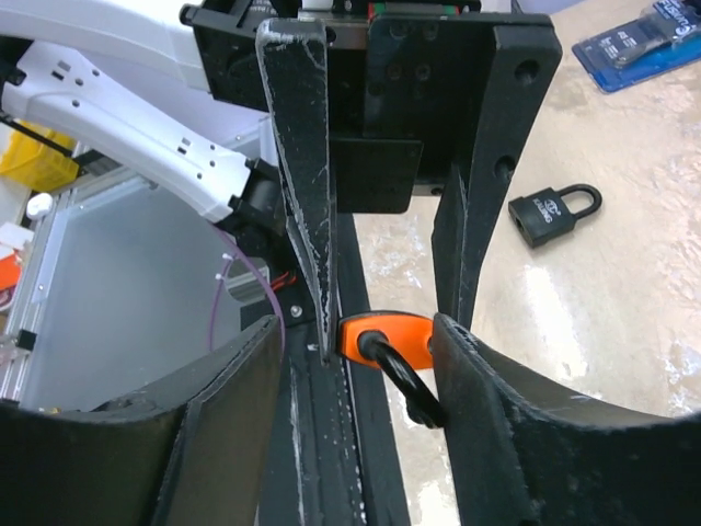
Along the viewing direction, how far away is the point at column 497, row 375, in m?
Approx. 0.088 m

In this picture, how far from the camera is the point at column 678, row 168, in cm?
Approx. 44.1 cm

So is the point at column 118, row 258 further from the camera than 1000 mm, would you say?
No

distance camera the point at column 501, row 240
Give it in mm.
Approx. 476 mm

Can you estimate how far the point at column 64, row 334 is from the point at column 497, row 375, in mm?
Approx. 758 mm

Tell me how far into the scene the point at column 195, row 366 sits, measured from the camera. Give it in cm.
Approx. 9.5 cm

